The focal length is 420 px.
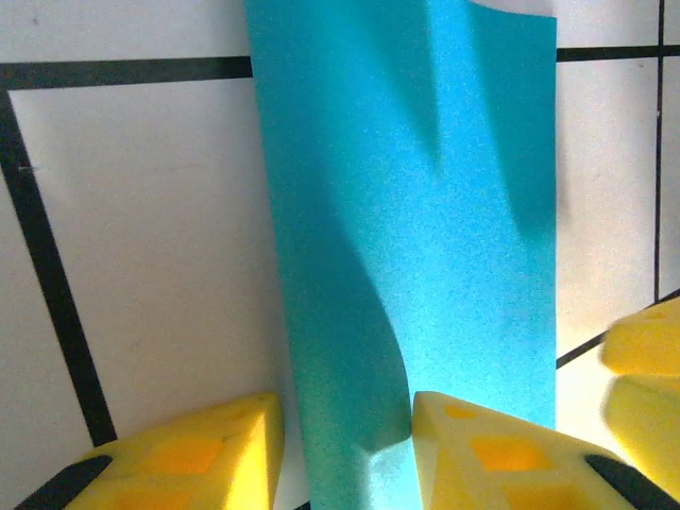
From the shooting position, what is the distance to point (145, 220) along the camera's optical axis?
7.6 cm

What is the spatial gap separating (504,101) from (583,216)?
0.186 ft

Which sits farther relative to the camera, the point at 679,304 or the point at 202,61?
the point at 679,304

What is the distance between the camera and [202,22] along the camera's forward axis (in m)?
0.076

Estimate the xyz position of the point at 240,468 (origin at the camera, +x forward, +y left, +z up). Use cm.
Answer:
(6.2, 1.5, -3.1)

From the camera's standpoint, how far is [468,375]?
118 mm

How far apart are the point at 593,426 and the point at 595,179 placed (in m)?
0.096

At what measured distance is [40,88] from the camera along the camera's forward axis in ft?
0.216

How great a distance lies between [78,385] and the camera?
0.242 ft

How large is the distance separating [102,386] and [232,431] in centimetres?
2.6

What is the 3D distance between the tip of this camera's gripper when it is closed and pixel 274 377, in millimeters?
17

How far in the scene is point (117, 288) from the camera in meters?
0.075

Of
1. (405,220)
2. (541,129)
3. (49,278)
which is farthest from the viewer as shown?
(541,129)

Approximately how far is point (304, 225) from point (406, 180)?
27 millimetres

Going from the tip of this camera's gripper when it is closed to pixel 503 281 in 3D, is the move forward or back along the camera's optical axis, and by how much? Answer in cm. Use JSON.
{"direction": "forward", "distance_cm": 2.8}

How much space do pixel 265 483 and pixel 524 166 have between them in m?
0.104

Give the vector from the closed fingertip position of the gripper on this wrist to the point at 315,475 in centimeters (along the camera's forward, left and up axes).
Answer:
(0.5, 0.7, -1.7)

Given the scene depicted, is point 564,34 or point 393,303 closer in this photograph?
point 393,303

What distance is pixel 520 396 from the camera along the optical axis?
134 mm

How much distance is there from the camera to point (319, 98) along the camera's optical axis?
0.082 m

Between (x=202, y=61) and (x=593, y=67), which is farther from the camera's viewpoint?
(x=593, y=67)

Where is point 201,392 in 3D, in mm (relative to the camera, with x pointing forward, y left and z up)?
(85, 28, -27)

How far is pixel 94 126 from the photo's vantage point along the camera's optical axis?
0.230 feet

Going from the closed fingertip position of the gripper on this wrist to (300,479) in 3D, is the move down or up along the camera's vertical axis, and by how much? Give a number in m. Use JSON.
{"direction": "down", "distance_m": 0.019}

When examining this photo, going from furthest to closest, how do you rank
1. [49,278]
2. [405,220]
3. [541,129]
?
[541,129] > [405,220] > [49,278]

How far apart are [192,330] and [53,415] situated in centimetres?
2.7

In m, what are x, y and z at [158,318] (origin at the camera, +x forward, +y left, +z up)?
(0.079, 0.034, -0.011)
